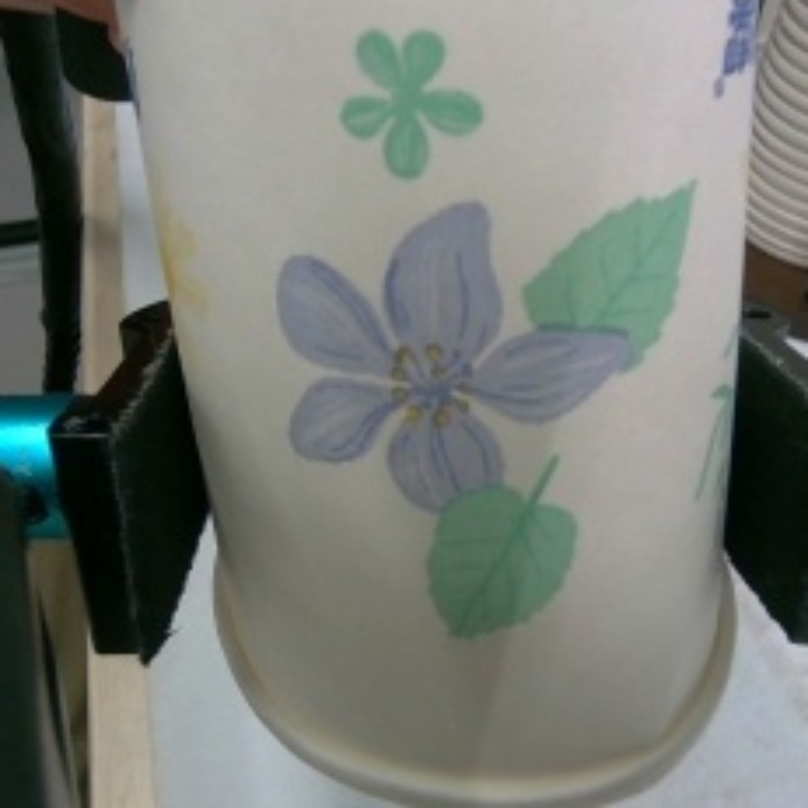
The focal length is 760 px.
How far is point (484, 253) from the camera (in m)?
0.063
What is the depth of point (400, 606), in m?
0.076
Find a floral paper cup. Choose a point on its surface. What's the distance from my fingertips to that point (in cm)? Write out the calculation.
Where the fingertips would meet: pixel (443, 431), depth: about 11.2 cm
Floral paper cup: pixel (442, 141), depth: about 5.9 cm
Forward = object depth - fingertip depth = 5.9 - 11.2 = -5.3 cm
Right of the fingertips: about -0.4 cm
Down from the fingertips: about -2.6 cm
Total distance = sqrt(forward^2 + right^2 + down^2) = sqrt((-5.3)^2 + (-0.4)^2 + (-2.6)^2) = 5.9 cm
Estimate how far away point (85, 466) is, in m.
0.075
